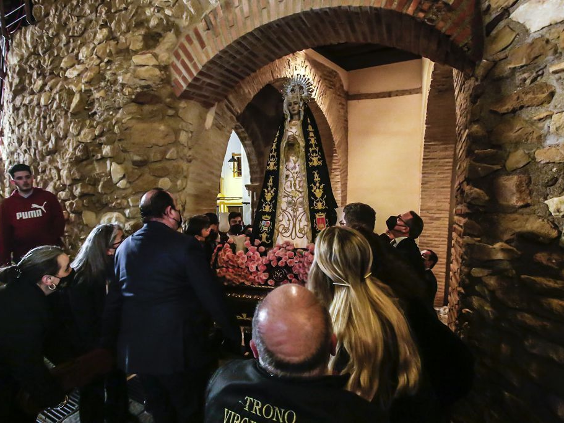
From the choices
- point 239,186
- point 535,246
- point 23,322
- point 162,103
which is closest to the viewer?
point 23,322

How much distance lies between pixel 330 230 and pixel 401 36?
215 cm

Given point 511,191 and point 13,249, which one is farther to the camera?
point 13,249

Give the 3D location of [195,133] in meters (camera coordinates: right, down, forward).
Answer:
(-0.98, -0.89, 3.91)

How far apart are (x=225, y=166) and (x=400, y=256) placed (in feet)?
41.0

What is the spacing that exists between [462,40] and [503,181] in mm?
1017

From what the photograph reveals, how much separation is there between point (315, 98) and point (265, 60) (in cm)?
312

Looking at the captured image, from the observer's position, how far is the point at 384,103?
7817 mm

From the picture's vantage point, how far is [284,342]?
2.90 ft

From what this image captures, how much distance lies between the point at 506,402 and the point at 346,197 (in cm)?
640

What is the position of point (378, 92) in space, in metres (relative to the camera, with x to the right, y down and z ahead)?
(2.24, -2.75, 7.84)

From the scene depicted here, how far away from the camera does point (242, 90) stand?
4.32m

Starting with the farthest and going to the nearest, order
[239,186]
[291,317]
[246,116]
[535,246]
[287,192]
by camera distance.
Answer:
[239,186], [246,116], [287,192], [535,246], [291,317]

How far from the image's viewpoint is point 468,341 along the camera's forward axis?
2408 millimetres

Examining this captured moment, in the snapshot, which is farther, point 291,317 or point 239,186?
point 239,186

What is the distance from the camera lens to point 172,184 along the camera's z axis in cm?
374

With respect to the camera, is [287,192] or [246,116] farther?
[246,116]

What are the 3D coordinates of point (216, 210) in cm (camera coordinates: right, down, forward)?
(-82, -1, 431)

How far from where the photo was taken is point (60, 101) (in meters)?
4.07

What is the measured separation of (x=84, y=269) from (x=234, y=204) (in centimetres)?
1150

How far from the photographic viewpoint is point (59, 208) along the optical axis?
379 cm

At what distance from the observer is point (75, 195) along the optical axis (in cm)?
398

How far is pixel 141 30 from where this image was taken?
11.8 feet
